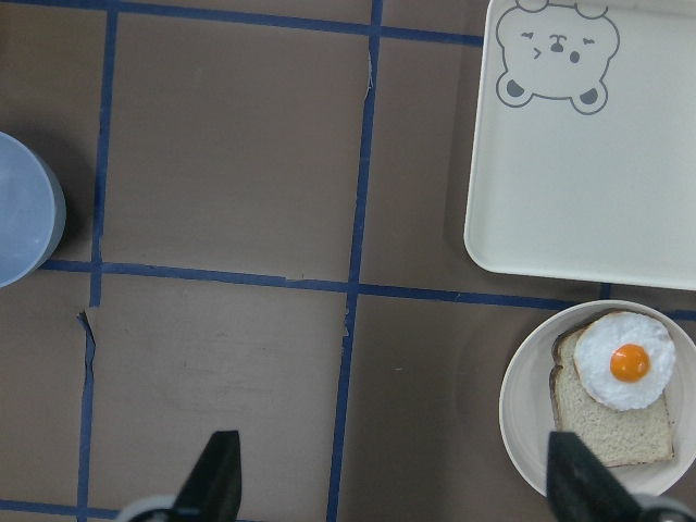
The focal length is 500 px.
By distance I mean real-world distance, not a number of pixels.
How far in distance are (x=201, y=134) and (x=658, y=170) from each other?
1.411ft

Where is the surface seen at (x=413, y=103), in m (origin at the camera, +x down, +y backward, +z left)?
(-0.148, -0.470, -0.058)

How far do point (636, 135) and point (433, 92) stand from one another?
0.196 meters

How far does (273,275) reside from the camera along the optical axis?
476 mm

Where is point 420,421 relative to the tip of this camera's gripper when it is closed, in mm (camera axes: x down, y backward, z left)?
(95, -326, -54)

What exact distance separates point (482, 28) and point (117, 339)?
1.471 ft

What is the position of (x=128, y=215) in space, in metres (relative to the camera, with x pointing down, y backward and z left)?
(-0.044, -0.471, 0.207)

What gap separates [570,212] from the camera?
0.476 metres

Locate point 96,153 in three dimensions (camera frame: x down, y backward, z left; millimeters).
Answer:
(-101, -467, 236)

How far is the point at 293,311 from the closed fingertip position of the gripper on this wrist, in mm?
325

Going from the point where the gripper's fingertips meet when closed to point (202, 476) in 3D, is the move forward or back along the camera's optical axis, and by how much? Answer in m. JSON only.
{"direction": "back", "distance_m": 0.041}

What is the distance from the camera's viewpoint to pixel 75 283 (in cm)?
47.3

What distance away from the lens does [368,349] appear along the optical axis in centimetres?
48.1

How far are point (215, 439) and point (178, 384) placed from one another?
36.9cm

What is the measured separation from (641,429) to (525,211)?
230mm

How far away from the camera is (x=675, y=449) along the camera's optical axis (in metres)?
0.476

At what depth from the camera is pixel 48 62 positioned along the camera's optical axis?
0.462m

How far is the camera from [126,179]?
469 millimetres

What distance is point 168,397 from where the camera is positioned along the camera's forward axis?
48.1 cm

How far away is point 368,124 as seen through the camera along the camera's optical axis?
47.0 cm

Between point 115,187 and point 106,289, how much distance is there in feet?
0.316

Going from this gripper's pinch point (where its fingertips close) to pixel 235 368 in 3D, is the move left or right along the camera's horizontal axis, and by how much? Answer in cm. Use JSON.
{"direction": "left", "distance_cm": 12.2}
